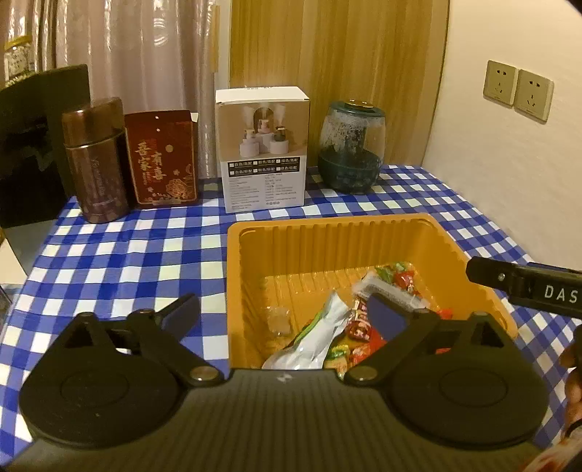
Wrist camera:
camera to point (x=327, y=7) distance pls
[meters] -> 0.383 meters
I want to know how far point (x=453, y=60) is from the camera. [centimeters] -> 46.9 centimeters
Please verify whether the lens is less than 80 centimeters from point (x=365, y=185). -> yes
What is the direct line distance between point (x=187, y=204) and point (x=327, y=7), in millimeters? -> 460 millimeters
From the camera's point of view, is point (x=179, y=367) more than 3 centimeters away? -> yes
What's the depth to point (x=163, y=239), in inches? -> 14.6 inches
